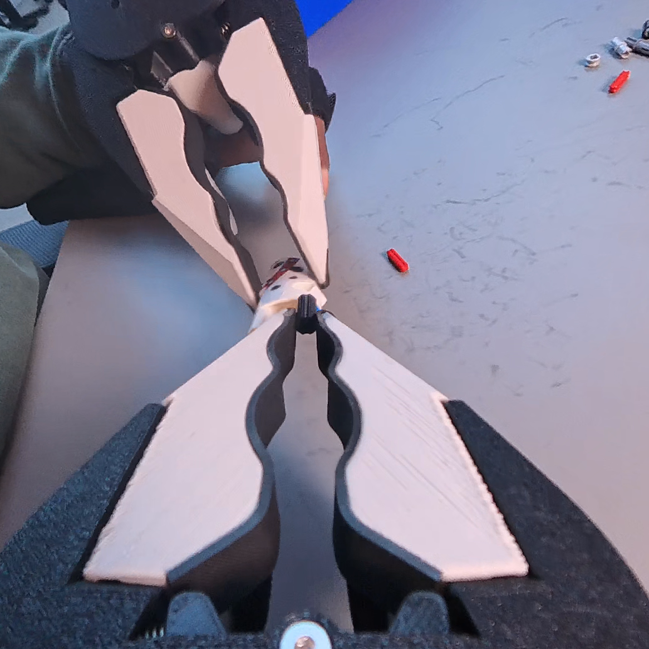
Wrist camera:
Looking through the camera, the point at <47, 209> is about 0.36 m away.
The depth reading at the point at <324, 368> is 0.13 m.
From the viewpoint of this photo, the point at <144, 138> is 0.19 m away.
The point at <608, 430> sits 0.16 m from the camera.
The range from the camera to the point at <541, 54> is 0.31 m.
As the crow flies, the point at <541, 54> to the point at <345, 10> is 0.20 m.
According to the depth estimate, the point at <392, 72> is 0.34 m from the camera.
